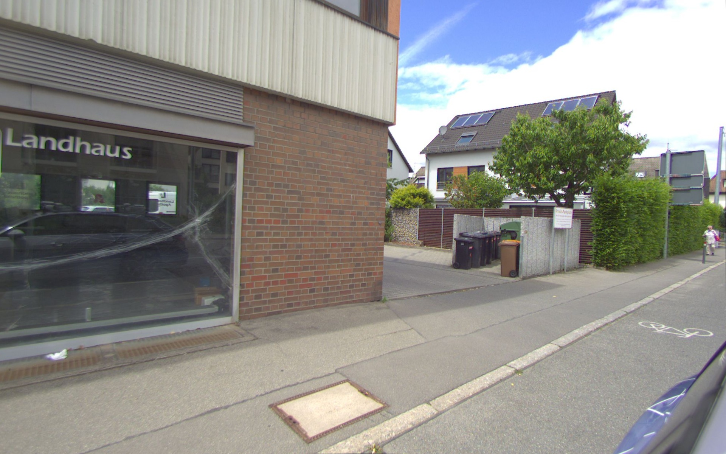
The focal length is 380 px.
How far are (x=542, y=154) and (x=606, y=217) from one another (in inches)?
119

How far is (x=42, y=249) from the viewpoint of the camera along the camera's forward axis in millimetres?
11662

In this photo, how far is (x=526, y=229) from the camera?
10.1 m

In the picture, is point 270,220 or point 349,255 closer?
point 270,220

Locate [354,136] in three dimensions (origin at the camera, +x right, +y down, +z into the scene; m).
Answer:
(-0.06, -1.34, 6.09)

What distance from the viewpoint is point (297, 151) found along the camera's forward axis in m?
5.44

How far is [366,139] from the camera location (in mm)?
6216

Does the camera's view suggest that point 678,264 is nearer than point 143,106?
No

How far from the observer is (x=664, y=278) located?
34.5 feet

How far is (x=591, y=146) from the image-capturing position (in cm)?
1348

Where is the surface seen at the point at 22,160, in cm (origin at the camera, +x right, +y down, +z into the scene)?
(-1028, -184, 1149)

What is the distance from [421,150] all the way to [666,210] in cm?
1800

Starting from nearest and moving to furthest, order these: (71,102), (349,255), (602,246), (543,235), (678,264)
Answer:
(71,102) < (349,255) < (543,235) < (602,246) < (678,264)

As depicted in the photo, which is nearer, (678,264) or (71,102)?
(71,102)

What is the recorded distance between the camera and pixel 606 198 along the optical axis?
12094mm

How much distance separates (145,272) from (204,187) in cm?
470

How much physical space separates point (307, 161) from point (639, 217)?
12010 millimetres

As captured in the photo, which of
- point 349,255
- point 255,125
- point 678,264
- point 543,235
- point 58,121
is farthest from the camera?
point 678,264

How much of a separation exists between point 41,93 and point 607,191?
1380cm

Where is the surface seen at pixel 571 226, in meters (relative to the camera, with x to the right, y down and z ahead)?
(6.53, 0.11, 11.48)

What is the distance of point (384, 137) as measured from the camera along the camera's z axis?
21.2 ft

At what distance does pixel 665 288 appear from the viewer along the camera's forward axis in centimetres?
910

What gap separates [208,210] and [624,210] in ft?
41.3
